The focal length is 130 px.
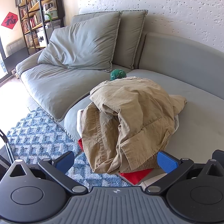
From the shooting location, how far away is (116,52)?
32.50 inches

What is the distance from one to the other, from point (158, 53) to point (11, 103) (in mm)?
1791

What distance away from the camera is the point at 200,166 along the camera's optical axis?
0.245 ft

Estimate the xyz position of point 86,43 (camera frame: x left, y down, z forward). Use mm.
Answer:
(184, -483, 806)

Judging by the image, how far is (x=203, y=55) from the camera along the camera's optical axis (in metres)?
0.56

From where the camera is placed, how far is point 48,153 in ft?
2.54

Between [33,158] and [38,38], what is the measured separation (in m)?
1.91

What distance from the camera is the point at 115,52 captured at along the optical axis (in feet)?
2.71

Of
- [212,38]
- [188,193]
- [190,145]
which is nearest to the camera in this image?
[188,193]

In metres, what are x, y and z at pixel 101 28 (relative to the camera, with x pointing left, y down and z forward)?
(0.077, -0.576, 0.745)

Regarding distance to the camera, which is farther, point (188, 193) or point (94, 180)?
point (94, 180)

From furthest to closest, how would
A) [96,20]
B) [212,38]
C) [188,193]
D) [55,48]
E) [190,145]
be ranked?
[55,48] > [96,20] > [212,38] > [190,145] > [188,193]

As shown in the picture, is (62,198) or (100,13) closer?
(62,198)

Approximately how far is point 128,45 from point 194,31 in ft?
1.56

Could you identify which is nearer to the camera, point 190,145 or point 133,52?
point 190,145

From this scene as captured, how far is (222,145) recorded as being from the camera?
1.010 ft

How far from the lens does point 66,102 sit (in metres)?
0.60

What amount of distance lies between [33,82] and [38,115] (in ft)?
1.28

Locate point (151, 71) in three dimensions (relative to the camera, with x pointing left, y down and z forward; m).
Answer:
(-0.243, -0.257, 0.759)

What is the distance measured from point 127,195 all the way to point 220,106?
66.6 centimetres

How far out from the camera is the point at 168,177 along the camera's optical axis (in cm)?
6.5

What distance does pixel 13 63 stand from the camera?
1.94m

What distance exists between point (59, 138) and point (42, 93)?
1.172 feet
